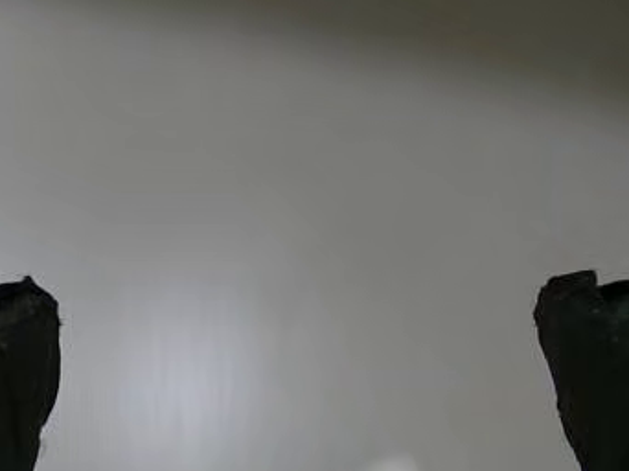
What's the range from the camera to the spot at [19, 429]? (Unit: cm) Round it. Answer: 9 cm
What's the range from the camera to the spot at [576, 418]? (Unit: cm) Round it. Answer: 10 cm
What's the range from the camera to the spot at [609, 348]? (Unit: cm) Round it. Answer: 9 cm
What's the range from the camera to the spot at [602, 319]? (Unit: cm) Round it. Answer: 9 cm
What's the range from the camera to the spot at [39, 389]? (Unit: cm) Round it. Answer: 10 cm
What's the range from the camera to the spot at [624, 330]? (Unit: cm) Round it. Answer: 8 cm
